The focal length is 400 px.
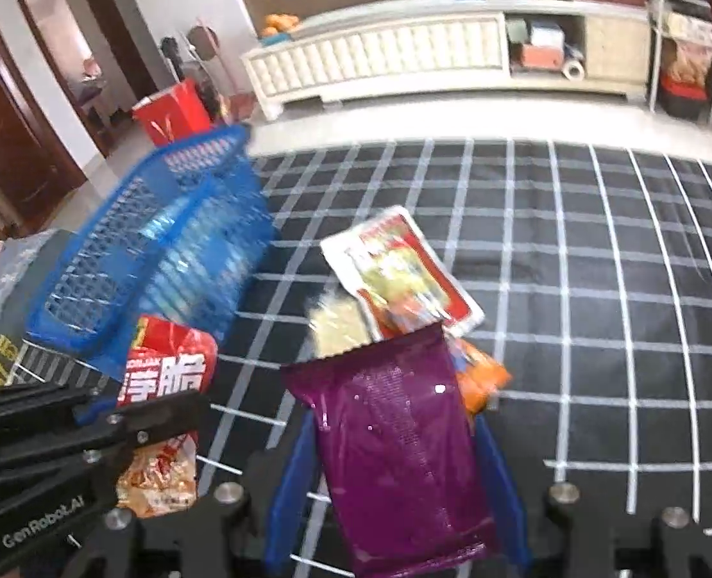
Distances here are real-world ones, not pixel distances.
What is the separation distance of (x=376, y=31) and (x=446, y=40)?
0.927 ft

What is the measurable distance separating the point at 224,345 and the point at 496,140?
394 millimetres

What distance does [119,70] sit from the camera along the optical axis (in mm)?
2971

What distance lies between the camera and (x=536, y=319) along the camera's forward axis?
11.00 inches

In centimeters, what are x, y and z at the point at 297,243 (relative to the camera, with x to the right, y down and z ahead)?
(-6.2, -4.9, 41.8)

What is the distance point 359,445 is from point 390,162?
418 mm

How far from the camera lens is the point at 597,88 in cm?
121.8

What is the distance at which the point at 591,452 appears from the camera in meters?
0.20

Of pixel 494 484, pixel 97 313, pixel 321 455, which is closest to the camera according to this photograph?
pixel 494 484

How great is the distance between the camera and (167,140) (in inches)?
77.91

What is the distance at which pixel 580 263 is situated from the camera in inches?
11.75

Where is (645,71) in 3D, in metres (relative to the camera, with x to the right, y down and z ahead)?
(1.109, -0.907, 1.066)

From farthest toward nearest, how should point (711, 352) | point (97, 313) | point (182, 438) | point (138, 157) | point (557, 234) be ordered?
point (138, 157)
point (97, 313)
point (557, 234)
point (711, 352)
point (182, 438)

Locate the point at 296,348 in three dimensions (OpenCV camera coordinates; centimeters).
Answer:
(-5.1, 5.0, 32.9)

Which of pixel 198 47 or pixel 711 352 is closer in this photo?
pixel 711 352

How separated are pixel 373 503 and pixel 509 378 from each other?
0.620ft

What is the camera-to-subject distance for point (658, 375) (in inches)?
8.54

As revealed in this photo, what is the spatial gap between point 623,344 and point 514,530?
9.80 inches

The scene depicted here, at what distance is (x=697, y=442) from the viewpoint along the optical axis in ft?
0.58

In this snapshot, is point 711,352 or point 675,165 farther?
point 675,165

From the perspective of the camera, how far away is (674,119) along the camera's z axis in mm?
1072

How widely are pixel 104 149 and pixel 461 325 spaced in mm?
3629

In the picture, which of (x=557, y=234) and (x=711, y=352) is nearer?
(x=711, y=352)
